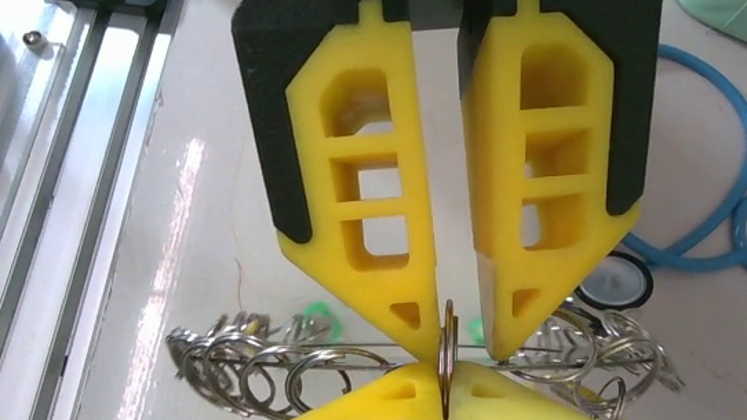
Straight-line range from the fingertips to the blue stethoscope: 33 cm.
